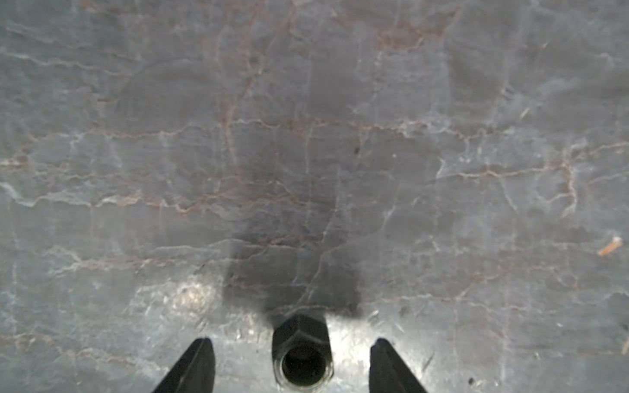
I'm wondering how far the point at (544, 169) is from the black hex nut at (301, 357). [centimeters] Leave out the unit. 10.4
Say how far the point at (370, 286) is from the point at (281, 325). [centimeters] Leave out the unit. 3.6
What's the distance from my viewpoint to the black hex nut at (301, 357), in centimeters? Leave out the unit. 10.3
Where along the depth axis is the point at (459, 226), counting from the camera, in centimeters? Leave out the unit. 10.8
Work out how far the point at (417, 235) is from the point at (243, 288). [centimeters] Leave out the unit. 6.5
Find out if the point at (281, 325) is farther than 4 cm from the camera Yes.
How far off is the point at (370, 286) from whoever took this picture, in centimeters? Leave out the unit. 10.9
